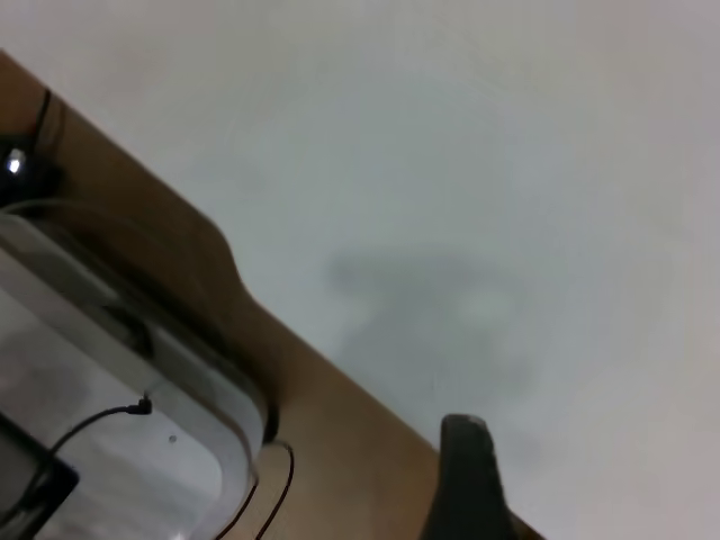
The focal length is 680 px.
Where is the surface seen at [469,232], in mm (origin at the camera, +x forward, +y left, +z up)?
(493, -83, 31)

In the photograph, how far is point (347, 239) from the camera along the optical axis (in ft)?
1.618

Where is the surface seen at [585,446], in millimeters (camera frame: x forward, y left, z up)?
(506, -170, -125)

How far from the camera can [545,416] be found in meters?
0.504

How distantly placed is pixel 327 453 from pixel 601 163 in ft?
1.475

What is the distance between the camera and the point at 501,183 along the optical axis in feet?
1.608

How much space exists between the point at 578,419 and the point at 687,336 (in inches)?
3.88

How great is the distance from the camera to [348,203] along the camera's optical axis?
1.610ft

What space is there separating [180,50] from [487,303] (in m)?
0.282

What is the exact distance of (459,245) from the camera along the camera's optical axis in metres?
0.494

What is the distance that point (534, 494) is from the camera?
1.664ft

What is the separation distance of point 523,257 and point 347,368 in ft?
0.497

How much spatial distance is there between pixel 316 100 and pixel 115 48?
0.474 feet

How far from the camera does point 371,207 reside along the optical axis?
49.1cm

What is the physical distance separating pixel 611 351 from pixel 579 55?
0.212m

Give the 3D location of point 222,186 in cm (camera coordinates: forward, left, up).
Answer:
(48.9, 9.4, 6.4)

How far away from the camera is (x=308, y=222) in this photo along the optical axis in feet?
1.613

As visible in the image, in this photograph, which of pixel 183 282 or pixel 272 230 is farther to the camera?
pixel 183 282

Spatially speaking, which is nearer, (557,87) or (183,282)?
(557,87)

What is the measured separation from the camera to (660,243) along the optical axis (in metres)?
0.495
